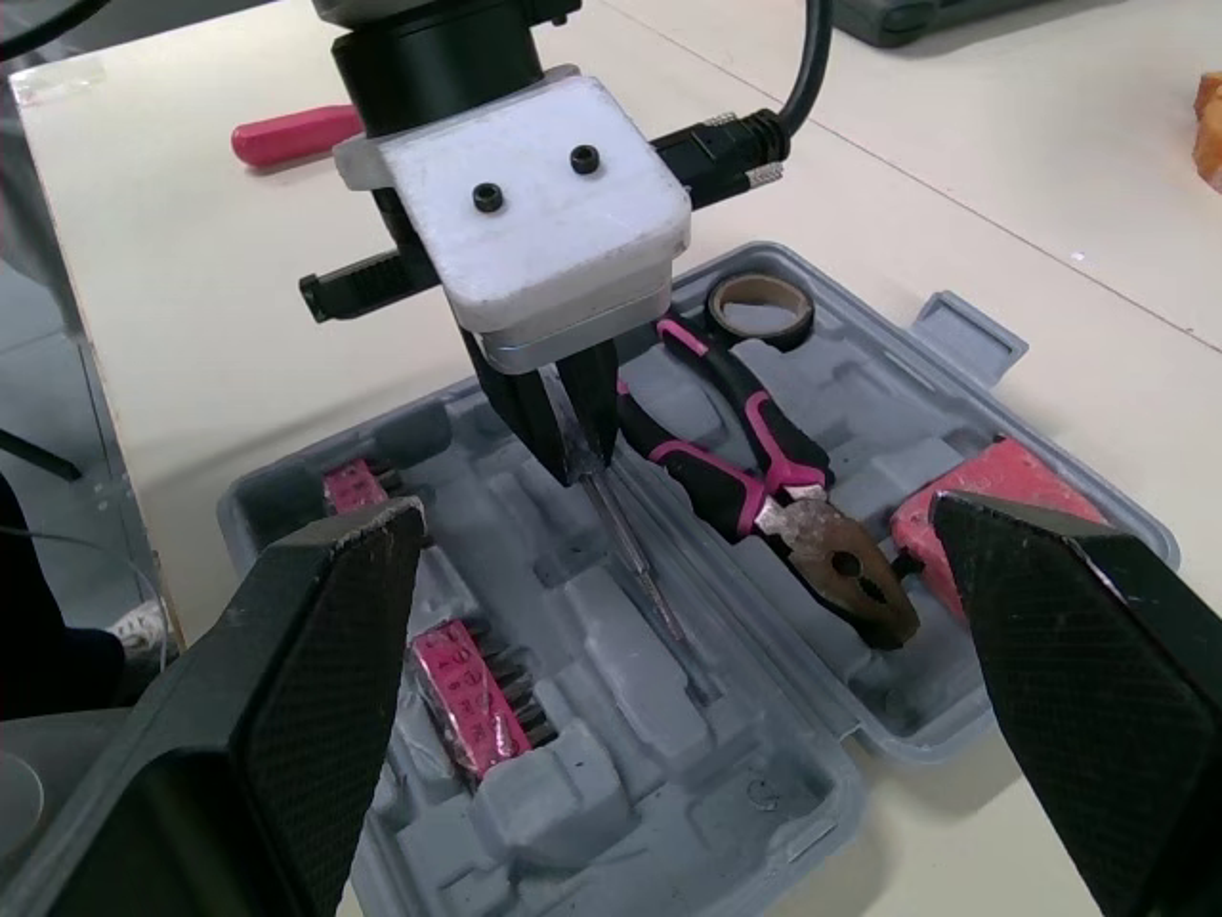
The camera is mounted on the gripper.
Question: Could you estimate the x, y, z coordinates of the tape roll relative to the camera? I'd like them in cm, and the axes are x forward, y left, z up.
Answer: (31.4, -6.0, 7.6)

